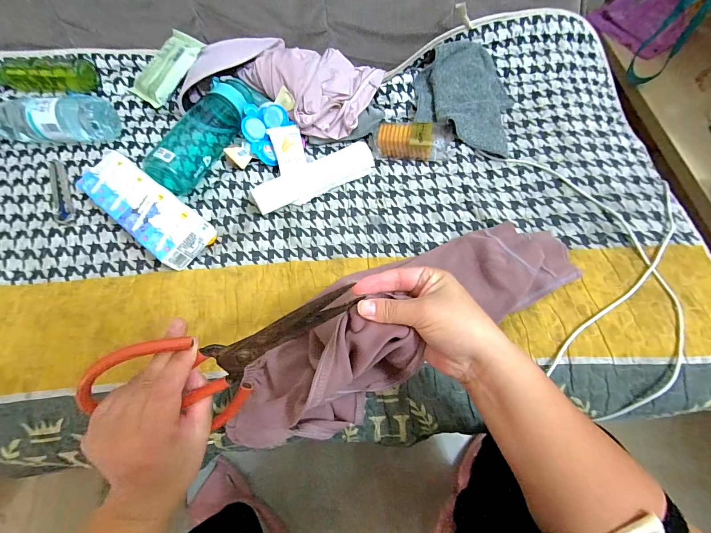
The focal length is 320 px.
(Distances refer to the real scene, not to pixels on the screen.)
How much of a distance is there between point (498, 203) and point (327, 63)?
1.188 ft

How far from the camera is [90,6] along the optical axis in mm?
548

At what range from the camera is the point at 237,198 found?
0.50m

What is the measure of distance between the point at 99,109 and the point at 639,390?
2.755 ft

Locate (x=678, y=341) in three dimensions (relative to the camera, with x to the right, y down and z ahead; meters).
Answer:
(0.362, 0.084, 0.360)

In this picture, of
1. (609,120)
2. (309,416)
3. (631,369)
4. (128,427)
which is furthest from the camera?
(609,120)

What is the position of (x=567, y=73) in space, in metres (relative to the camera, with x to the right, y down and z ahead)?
(0.372, -0.339, 0.564)

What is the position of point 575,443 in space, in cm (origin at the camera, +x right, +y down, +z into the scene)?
(15.3, 12.3, 22.5)

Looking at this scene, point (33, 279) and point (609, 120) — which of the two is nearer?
point (33, 279)

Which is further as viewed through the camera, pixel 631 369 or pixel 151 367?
pixel 631 369

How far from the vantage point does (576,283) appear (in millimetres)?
395

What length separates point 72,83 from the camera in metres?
0.56

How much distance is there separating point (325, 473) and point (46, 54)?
3.125 ft

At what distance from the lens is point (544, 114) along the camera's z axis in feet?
1.75

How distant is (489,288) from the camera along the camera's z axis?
14.99 inches

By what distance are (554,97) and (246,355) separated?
62.6 centimetres

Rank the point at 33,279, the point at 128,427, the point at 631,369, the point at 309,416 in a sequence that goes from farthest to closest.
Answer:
the point at 33,279
the point at 631,369
the point at 309,416
the point at 128,427

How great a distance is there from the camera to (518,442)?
239mm

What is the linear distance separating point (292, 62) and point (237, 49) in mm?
113

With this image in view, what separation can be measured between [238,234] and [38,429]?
307 mm

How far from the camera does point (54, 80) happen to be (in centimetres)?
56.2

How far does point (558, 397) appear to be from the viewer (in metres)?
0.24
